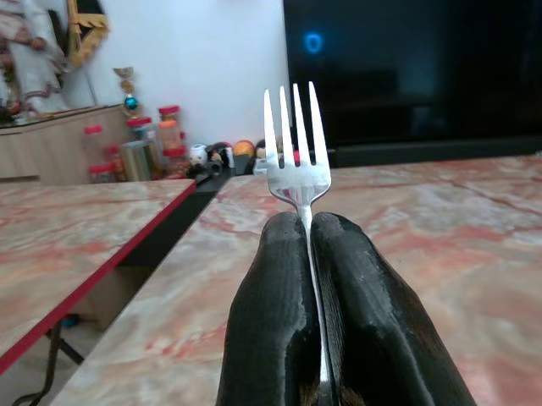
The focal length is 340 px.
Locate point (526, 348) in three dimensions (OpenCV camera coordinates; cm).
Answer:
(22.6, 13.2, 29.3)

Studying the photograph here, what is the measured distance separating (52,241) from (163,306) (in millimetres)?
363

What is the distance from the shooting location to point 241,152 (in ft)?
4.991

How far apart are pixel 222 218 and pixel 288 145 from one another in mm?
525

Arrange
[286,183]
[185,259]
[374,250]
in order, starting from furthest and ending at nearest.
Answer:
[185,259] > [286,183] > [374,250]

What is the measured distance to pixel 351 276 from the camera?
6.8 cm

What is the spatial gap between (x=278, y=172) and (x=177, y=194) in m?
0.735

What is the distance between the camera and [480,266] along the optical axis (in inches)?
16.01

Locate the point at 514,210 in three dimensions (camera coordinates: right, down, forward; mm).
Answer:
(388, 21, 527)

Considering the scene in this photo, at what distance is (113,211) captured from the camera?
0.761 metres

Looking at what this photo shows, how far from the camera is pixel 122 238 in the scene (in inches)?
24.38

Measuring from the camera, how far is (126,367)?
332 millimetres

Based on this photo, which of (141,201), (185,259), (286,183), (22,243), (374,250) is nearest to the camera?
(374,250)

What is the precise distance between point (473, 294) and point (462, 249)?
3.83 inches

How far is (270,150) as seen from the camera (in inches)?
5.30

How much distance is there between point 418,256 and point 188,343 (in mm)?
306

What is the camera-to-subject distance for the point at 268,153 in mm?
134

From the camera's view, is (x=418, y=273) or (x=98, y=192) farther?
(x=98, y=192)

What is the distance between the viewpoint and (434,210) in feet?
1.855

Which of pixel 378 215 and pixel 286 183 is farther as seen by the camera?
pixel 378 215

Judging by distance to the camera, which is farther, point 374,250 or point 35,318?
point 35,318

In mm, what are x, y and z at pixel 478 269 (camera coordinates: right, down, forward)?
(252, 87, 402)

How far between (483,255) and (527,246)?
61 mm
